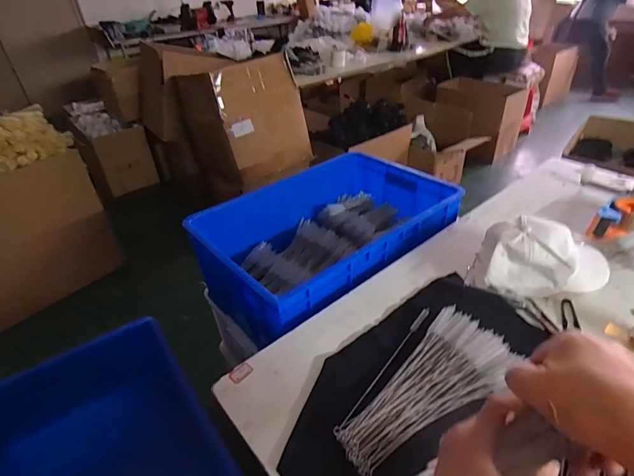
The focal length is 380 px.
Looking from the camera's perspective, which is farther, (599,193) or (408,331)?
(599,193)

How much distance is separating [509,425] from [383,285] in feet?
1.507

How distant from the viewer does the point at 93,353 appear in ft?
3.009

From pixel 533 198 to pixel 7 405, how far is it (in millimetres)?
1342

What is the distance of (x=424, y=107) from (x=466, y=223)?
1.744 m

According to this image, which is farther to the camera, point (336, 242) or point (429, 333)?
point (336, 242)

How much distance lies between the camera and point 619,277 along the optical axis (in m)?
0.762

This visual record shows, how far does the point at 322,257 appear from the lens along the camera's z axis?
1.066 meters

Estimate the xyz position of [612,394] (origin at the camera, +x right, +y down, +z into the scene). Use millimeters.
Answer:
(162, 86, 210)

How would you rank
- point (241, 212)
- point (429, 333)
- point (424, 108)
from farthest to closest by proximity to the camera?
point (424, 108)
point (241, 212)
point (429, 333)

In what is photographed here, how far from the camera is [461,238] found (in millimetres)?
876

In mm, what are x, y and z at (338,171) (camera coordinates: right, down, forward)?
(66, -207, 1189)

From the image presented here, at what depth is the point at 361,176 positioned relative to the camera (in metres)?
1.227

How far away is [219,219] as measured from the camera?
96.0 cm

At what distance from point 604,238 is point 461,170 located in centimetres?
152.9

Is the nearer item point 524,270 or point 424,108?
point 524,270

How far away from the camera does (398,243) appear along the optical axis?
2.825 ft

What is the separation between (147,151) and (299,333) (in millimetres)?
2084

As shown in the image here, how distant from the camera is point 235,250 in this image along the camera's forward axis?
101.8 centimetres

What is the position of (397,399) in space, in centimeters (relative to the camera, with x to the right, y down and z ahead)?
(11.5, 23.1, 54.5)

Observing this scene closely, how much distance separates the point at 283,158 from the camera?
5.745 ft

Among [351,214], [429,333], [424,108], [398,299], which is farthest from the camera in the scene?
[424,108]

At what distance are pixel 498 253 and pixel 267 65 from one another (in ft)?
4.314
